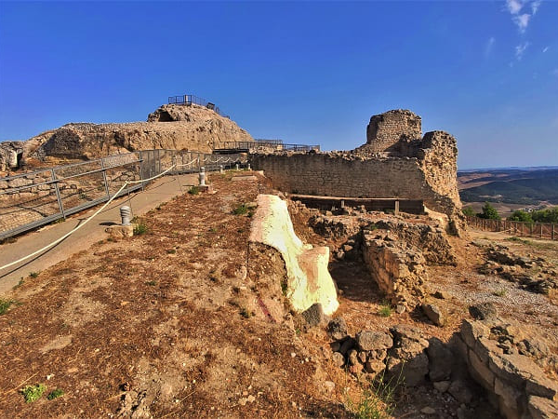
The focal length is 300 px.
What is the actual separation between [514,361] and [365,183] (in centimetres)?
1470

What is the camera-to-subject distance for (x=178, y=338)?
3.98 metres

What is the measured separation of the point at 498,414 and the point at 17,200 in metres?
11.9

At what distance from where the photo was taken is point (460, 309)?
816 centimetres

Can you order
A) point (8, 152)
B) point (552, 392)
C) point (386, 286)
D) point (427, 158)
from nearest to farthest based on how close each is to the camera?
point (552, 392)
point (386, 286)
point (427, 158)
point (8, 152)

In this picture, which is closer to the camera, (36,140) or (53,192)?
(53,192)

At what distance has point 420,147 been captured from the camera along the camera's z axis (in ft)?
65.2

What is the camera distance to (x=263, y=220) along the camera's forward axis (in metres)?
8.28

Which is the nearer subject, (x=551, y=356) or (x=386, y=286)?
(x=551, y=356)

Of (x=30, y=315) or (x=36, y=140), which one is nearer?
(x=30, y=315)

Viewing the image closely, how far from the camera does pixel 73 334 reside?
3886 mm

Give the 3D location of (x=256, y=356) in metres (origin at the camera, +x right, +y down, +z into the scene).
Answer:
(-0.30, 1.90, 3.94)

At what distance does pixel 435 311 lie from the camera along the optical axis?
729 cm

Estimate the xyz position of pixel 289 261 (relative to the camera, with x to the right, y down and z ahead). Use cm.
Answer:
(24, 114, 668)

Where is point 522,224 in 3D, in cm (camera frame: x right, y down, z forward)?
(1730, 109, 2154)

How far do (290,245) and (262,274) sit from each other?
1882mm

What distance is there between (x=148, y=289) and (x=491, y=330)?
5.65 meters

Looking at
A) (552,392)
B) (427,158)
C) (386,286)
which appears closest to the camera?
(552,392)

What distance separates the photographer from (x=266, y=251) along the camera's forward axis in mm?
6617

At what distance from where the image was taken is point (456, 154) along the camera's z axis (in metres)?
18.3

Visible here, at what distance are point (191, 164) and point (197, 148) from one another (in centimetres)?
734

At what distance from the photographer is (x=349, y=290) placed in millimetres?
8984

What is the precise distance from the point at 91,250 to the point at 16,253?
4.78ft
